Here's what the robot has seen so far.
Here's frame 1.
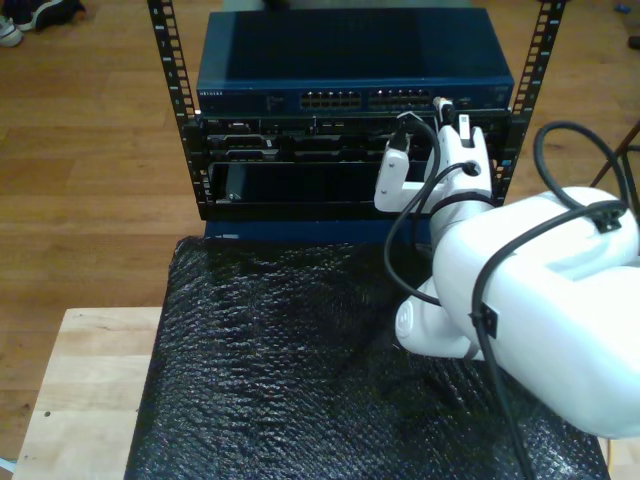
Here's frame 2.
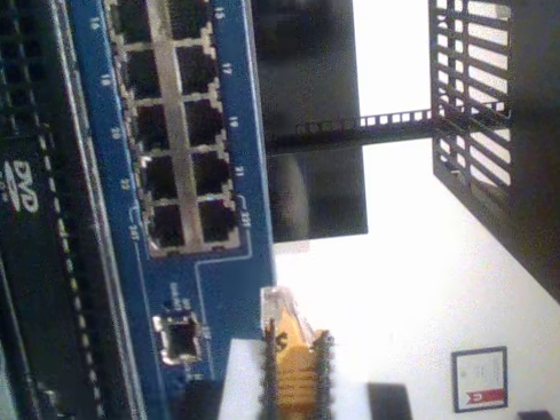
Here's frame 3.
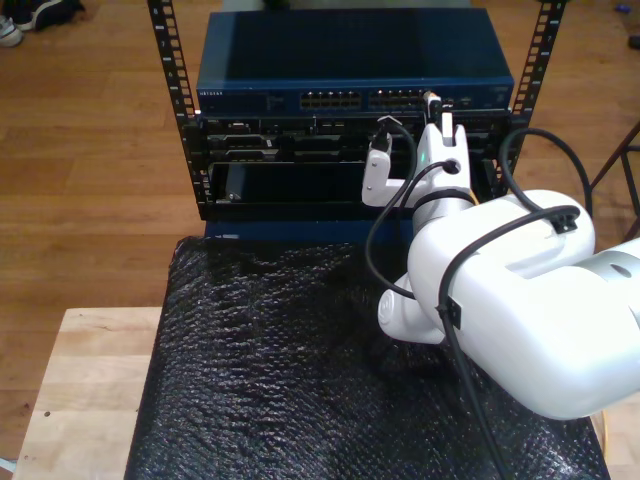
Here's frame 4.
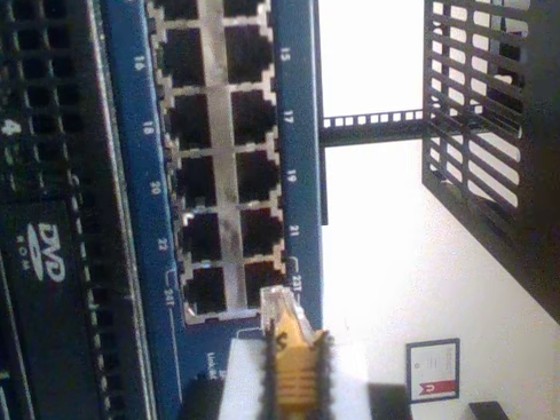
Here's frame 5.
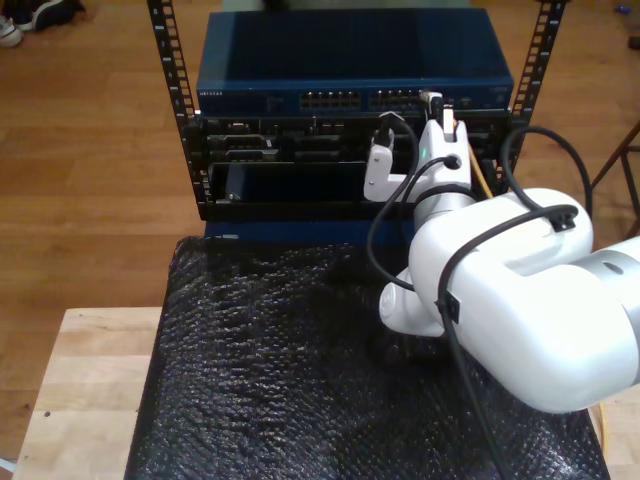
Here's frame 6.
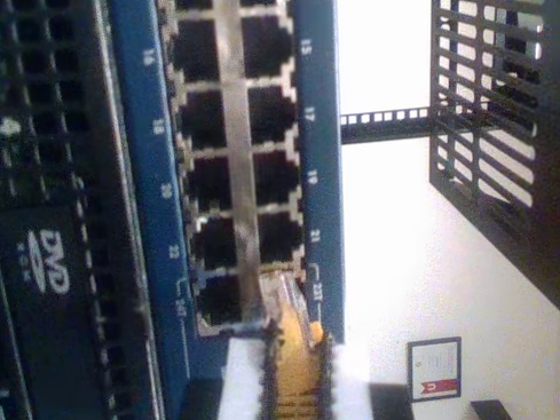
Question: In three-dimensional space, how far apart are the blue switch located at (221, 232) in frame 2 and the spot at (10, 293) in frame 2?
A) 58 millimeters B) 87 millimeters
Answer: A

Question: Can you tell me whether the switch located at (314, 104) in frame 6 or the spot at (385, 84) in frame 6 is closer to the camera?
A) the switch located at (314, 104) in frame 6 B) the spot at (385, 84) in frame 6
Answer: A

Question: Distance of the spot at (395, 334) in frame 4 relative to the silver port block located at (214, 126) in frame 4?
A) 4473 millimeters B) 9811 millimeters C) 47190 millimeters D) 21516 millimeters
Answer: A

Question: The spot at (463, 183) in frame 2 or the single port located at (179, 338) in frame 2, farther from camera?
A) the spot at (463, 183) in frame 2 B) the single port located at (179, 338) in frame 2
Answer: A

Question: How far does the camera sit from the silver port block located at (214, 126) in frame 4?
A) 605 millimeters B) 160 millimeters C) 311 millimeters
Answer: B

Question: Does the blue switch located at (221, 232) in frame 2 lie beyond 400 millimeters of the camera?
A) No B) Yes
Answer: A

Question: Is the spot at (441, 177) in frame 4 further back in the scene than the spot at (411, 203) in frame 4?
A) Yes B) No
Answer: B

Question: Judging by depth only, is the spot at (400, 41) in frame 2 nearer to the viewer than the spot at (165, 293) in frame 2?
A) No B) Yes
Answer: A

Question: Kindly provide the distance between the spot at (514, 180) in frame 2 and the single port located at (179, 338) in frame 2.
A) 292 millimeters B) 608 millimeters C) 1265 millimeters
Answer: A

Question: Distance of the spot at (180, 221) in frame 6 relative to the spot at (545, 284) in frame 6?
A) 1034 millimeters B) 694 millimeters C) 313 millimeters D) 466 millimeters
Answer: C

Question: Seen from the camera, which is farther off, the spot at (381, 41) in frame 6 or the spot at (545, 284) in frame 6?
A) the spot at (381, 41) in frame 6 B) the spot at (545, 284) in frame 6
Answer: A

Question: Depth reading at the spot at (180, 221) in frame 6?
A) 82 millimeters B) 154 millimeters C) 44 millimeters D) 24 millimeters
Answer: B

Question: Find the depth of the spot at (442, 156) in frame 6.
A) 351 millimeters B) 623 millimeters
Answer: B

